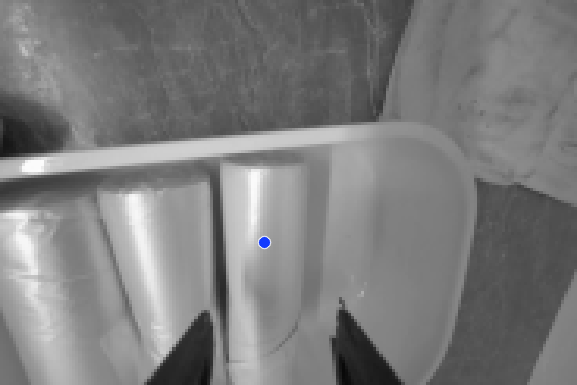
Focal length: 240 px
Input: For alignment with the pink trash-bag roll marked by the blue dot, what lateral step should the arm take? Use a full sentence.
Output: Taken left-right from the claw, the pink trash-bag roll marked by the blue dot is located 4mm left.
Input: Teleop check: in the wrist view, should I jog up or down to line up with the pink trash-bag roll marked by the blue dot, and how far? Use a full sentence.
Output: For the arm to point straight at the pink trash-bag roll marked by the blue dot, its up/down shift in the gripper's own frame is 20mm up.
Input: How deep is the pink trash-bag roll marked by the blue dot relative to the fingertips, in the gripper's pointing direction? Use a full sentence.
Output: The pink trash-bag roll marked by the blue dot lies ahead of the gripper tips, along the gripper axis, by 26mm.
